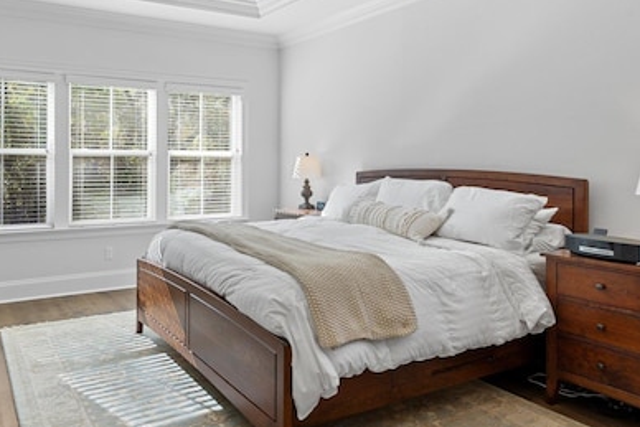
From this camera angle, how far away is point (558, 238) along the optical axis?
11.5 ft

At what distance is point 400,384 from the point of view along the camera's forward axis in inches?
106

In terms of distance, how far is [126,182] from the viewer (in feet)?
17.3

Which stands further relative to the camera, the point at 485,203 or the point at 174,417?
the point at 485,203

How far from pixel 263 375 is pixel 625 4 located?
298 centimetres

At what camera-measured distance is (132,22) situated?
16.4 ft

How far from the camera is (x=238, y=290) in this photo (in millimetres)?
2519

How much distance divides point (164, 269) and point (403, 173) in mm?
2281

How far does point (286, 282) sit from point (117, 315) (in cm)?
247

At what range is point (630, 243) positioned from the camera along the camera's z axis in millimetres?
2878

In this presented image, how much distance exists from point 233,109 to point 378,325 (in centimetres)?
411

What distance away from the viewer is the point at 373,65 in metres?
5.01

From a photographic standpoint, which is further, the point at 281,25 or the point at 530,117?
the point at 281,25

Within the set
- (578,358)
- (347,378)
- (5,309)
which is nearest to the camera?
(347,378)

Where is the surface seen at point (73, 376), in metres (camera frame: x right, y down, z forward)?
(-1.48, 0.97, 3.09)

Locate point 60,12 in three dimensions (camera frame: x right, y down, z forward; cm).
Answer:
(-244, -189, 460)

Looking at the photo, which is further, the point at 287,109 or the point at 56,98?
the point at 287,109

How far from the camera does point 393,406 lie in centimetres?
299

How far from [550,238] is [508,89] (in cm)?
114

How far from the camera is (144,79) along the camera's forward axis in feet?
17.1

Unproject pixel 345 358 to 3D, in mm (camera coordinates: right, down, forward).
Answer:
(94, 610, 2364)

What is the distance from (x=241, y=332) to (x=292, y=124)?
3974 mm

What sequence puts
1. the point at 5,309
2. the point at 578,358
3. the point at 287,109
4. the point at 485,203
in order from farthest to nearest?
the point at 287,109 → the point at 5,309 → the point at 485,203 → the point at 578,358
